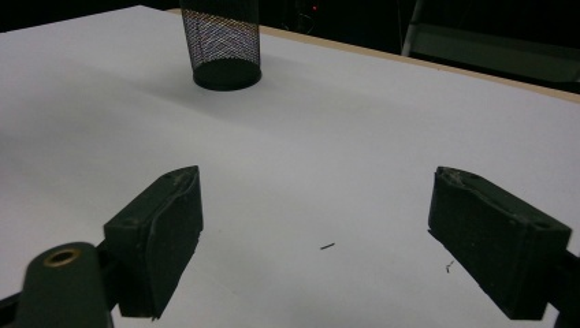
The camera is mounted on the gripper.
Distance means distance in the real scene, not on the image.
**Question:** The spot at pixel <371, 59> is how far from the spot at pixel <357, 234>?
**Answer:** Around 12.2 in.

**Question:** The spot at pixel <480, 144> is how far from the spot at pixel <501, 101>?
**Answer:** Around 4.1 in.

**Question:** The spot at pixel <542, 302> is how far from the spot at pixel <352, 34>?
**Answer:** Around 73.1 in.

